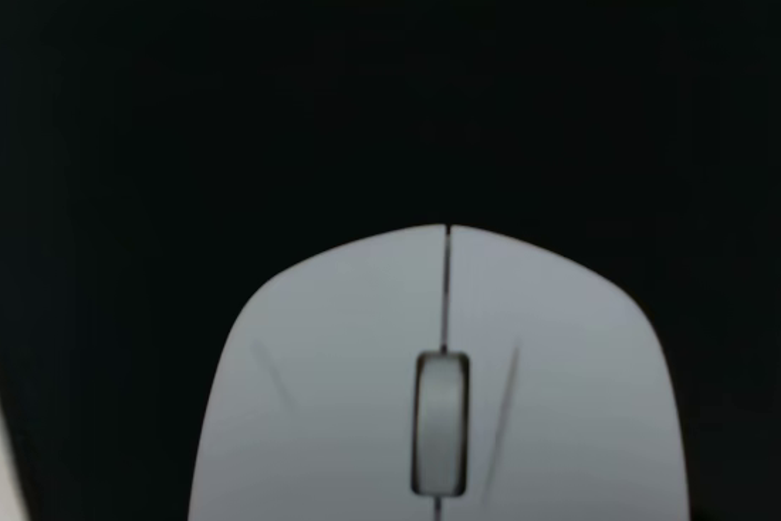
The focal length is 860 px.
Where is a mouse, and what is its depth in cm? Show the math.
Pixel: (440, 470)
Endpoints: (199, 445), (682, 445)
Apparent size = 682 - 199 = 483 px
Actual size ~ 5.5 cm
Distance from the camera = focal length * actual size / apparent size = 860 * 5.5 / 483 = 9.8 cm
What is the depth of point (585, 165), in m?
0.165
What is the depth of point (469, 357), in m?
0.098
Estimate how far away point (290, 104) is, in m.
0.156
